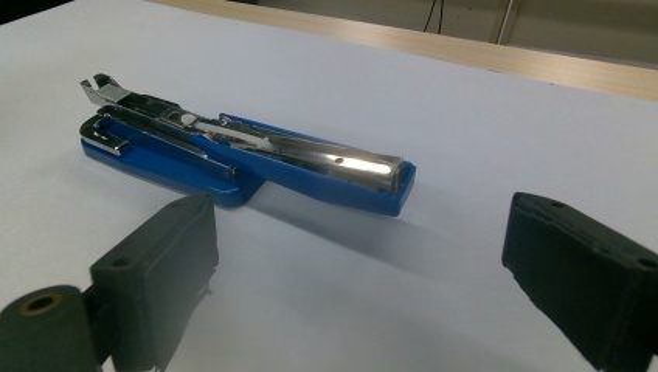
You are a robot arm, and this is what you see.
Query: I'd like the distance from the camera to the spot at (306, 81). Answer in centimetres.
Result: 27.4 cm.
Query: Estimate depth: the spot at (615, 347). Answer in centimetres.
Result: 6.4 cm from the camera.
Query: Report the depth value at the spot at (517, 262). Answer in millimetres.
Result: I'd estimate 89 mm.
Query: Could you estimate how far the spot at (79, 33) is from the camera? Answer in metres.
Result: Depth: 0.379 m.
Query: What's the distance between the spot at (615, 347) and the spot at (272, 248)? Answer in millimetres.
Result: Estimated: 129 mm.
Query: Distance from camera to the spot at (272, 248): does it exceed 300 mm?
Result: No.
